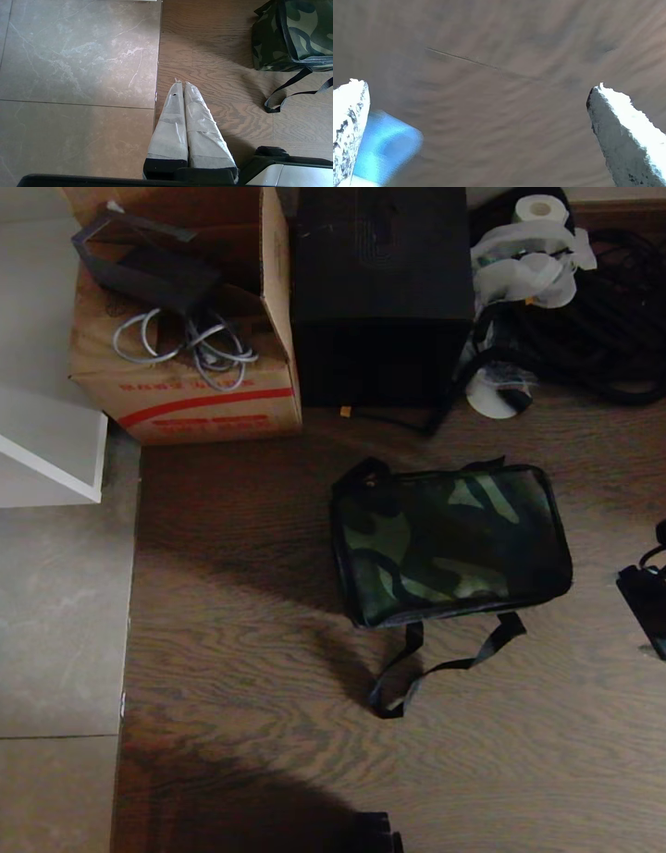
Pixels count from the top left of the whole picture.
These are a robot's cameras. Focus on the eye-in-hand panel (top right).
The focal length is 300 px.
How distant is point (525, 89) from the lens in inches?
9.82

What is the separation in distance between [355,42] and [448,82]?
77 mm

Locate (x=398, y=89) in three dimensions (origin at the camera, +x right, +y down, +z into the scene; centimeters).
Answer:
(-8.2, -0.3, 23.4)

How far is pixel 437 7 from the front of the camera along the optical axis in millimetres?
206

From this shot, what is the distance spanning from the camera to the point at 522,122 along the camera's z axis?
26.7 cm

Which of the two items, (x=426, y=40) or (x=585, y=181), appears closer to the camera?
(x=426, y=40)

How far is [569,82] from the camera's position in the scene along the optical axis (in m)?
0.252

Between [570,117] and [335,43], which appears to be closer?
[335,43]

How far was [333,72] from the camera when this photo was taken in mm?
219

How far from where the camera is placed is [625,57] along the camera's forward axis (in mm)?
247

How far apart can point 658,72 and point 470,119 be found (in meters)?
0.155

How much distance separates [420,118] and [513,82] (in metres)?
0.085

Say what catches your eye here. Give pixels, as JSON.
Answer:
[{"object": "blurred pale blue-white tag", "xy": [380, 161]}]

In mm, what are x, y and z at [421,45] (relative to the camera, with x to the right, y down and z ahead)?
(-58, -36, 217)

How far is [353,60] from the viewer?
0.709 ft

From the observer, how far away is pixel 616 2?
0.222 m

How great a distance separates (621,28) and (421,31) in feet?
0.473
